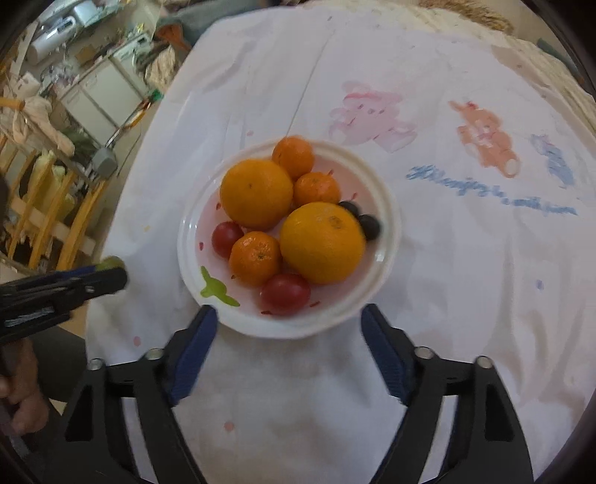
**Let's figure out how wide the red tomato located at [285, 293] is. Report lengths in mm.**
38 mm wide.

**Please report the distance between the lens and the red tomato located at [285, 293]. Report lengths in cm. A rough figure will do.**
Close to 16 cm.

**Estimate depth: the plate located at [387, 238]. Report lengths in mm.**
Approximately 170 mm.

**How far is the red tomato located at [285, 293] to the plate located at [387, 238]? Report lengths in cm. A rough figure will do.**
Around 9 cm, point to point.

